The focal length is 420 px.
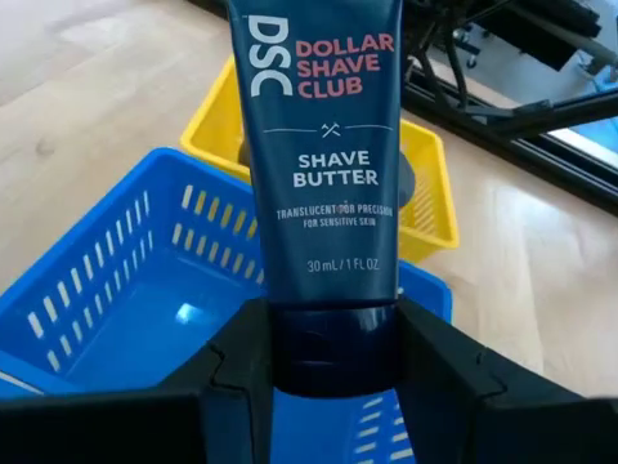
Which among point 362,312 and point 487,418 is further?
point 362,312

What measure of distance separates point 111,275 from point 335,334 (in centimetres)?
12.5

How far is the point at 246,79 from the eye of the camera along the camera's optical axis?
0.09m

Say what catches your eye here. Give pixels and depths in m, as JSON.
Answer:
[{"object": "dark blue shave-butter tube", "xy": [322, 154], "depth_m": 0.090}]

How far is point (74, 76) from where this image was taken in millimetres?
286

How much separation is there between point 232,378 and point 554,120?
446 mm

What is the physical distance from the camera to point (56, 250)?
13.8cm

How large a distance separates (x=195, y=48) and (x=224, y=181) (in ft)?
0.78

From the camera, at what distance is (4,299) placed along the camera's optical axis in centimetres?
12.2

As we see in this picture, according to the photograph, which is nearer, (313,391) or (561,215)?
(313,391)

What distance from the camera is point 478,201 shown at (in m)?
0.37

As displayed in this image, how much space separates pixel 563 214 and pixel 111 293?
1.338 feet

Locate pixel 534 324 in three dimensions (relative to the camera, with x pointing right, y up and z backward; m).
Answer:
(0.156, -0.064, -0.292)

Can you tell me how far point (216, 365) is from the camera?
6.7cm

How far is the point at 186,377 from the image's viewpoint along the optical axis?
6.4 cm

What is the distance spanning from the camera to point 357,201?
90 mm

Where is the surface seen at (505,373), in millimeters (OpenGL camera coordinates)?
(31, -22, -67)

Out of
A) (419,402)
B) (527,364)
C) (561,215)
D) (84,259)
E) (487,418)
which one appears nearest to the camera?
(487,418)
